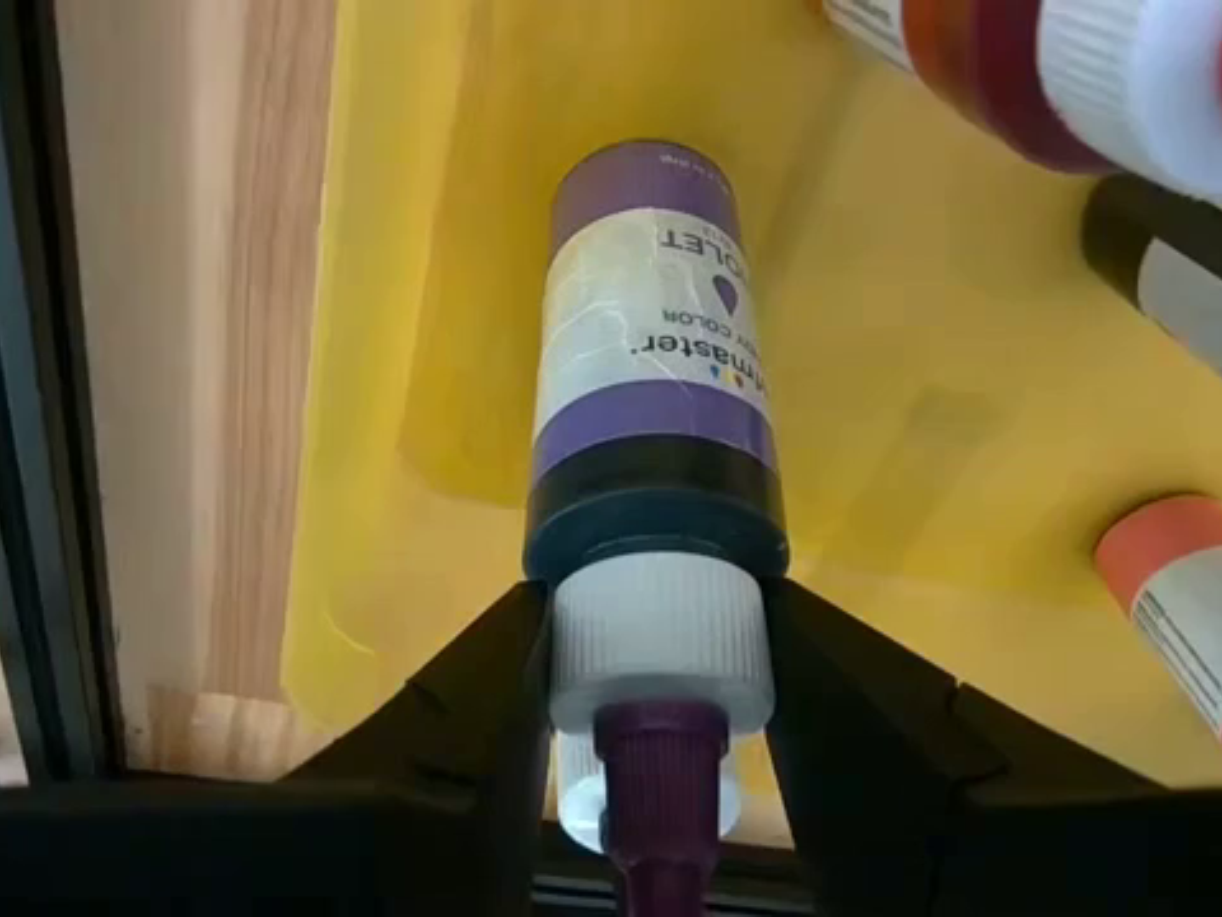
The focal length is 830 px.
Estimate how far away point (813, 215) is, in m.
0.17
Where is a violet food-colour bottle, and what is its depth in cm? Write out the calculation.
Position in the image: (655, 505)
Edges: (528, 528), (782, 528)
Apparent size = 782 - 528 = 254 px
Real size ≈ 3.1 cm
Distance = focal length * real size / apparent size = 830 * 3.1 / 254 = 10.1 cm
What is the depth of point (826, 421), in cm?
19.5
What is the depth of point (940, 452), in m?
0.20
